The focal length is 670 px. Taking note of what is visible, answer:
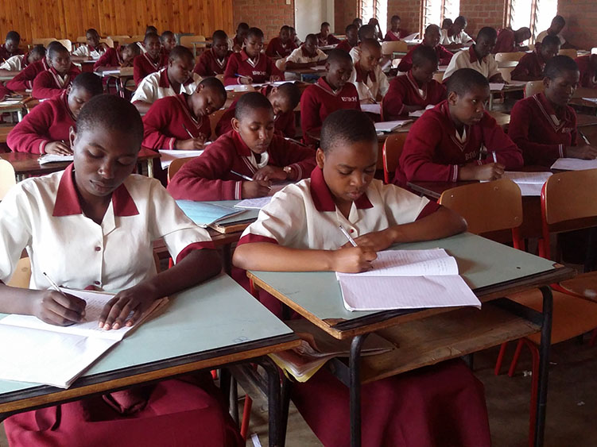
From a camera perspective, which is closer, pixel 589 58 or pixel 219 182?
pixel 219 182

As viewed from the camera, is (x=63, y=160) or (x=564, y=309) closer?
(x=564, y=309)

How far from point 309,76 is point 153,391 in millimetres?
6749

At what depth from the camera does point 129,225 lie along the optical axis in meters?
1.61

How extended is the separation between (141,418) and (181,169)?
1328 mm

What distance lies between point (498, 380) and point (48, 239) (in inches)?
65.8

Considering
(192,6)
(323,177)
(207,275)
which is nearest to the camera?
(207,275)

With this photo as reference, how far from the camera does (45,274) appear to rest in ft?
5.05

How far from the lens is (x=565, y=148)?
3.24m

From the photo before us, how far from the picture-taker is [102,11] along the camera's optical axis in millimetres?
12295

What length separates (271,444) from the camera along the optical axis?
143 cm

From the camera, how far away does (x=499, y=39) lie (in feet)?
33.4

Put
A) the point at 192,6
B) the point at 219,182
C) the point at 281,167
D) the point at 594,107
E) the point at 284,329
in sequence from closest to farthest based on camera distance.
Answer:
the point at 284,329 < the point at 219,182 < the point at 281,167 < the point at 594,107 < the point at 192,6

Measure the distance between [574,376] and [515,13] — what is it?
30.8ft

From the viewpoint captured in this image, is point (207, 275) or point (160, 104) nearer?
point (207, 275)

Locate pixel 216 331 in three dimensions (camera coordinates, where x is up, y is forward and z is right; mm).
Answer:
(-212, 1318, -161)

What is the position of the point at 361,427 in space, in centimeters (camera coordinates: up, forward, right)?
(-47, 157, 15)

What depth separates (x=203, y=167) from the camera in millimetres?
2560

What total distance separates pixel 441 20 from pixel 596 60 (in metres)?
6.88

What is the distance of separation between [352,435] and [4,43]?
456 inches

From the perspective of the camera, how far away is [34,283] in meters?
1.60

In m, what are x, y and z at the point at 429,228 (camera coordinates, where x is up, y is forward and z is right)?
(-0.01, 1.88, 0.36)

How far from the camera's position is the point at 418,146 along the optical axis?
113 inches
